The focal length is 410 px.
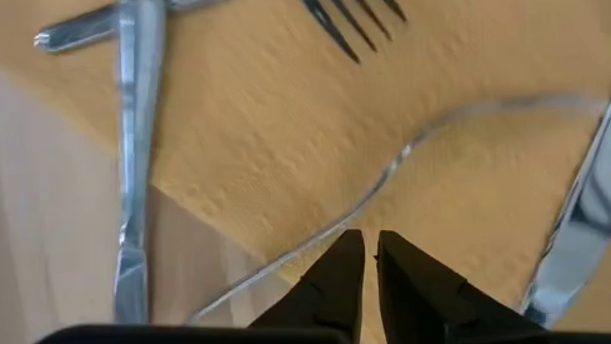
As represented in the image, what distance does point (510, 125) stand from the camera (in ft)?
0.483

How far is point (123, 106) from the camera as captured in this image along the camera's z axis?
179 mm

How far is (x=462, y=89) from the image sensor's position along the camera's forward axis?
15.0 cm

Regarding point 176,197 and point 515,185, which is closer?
point 515,185

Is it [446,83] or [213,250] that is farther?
[213,250]

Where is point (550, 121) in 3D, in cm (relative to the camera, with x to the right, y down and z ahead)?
(9.0, -1.8, 14.4)

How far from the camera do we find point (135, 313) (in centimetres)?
19.1

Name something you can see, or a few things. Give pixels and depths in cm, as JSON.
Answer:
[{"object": "knife", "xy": [606, 190], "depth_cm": 14.1}]

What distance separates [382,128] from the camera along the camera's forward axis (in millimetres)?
158

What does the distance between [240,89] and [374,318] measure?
11.0 cm

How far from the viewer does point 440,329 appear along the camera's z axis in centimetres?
6.0

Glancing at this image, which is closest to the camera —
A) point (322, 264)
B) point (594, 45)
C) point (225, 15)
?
point (322, 264)

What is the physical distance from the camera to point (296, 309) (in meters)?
0.064

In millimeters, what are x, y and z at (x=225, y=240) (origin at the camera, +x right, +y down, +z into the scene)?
(-35, 30, 178)

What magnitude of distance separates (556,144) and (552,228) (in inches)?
1.23

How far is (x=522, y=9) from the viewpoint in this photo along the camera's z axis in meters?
0.143

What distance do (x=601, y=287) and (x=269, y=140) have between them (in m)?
0.139

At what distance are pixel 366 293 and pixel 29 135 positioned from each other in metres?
0.179
